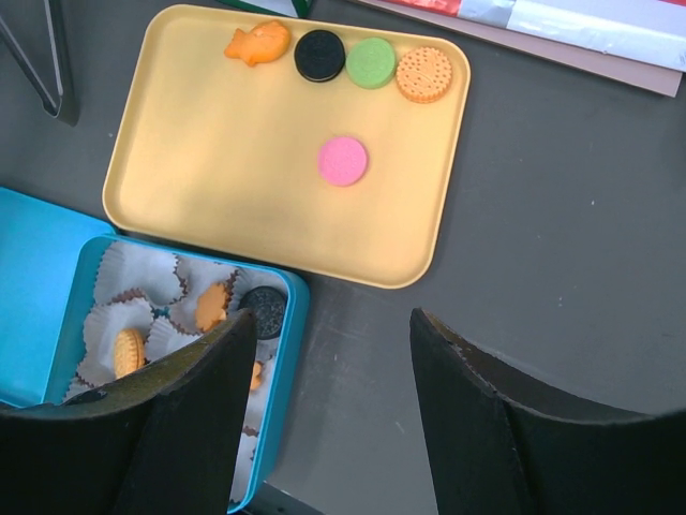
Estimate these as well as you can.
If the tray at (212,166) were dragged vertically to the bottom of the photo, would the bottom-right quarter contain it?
no

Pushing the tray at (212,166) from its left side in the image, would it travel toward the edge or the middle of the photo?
the middle

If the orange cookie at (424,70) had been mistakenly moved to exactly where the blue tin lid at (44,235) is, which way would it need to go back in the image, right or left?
right

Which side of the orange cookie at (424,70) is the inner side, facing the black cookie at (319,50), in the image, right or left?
left

